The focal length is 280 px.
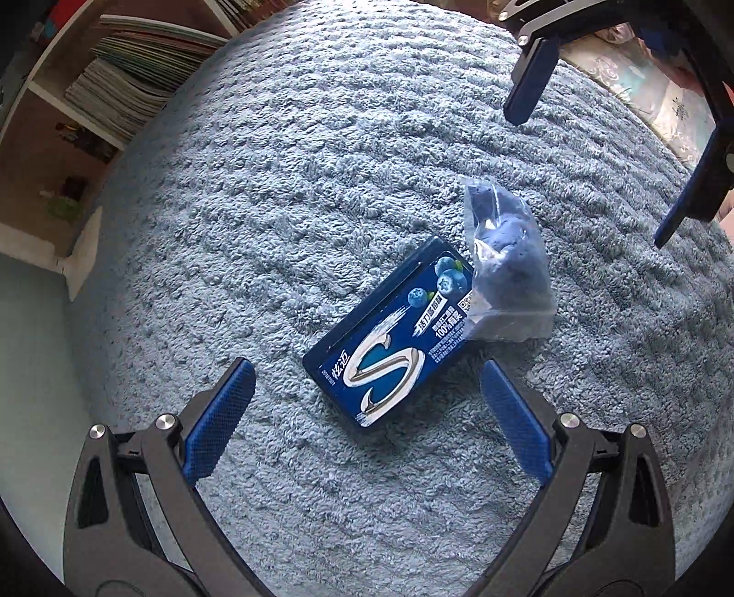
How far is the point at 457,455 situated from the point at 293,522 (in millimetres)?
116

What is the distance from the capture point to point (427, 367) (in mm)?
118

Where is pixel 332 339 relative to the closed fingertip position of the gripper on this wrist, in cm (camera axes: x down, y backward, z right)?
(-1.0, -0.2, -1.7)

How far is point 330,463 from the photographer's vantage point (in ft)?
0.447

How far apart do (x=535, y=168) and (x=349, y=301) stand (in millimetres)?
140

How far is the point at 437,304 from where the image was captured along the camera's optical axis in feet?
0.400

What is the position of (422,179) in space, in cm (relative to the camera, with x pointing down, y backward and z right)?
(-6.3, -15.7, 3.2)

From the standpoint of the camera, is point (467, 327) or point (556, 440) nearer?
point (556, 440)

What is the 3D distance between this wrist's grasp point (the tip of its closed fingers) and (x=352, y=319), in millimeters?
21

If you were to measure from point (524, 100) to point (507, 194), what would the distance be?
5.4cm

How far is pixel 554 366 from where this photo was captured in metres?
0.119

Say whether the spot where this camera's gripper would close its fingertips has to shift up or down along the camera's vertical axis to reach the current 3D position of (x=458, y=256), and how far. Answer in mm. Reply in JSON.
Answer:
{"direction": "up", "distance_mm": 48}

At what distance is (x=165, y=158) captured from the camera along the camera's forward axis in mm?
240

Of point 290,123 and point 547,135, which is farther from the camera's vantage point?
point 290,123

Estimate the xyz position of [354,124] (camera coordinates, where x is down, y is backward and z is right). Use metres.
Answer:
(-0.117, -0.180, -0.010)

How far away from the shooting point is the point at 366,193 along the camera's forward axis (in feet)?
0.536

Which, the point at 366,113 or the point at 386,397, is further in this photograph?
the point at 366,113

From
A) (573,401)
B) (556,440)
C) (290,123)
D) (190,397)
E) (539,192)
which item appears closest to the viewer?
(556,440)

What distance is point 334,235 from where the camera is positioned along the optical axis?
162mm

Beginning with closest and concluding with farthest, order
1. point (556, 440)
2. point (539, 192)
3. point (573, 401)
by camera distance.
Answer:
1. point (556, 440)
2. point (573, 401)
3. point (539, 192)

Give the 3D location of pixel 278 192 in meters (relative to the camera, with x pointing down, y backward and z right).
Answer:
(-0.065, -0.180, -0.062)

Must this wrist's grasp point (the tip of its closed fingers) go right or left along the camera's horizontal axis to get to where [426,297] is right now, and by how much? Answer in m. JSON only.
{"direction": "right", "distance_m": 0.026}

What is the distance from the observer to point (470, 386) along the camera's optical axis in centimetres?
12.8

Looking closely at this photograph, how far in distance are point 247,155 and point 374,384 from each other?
0.197 metres

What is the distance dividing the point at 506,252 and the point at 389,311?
58 millimetres

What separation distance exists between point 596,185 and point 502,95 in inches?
3.64

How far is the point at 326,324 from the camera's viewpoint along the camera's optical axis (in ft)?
0.502
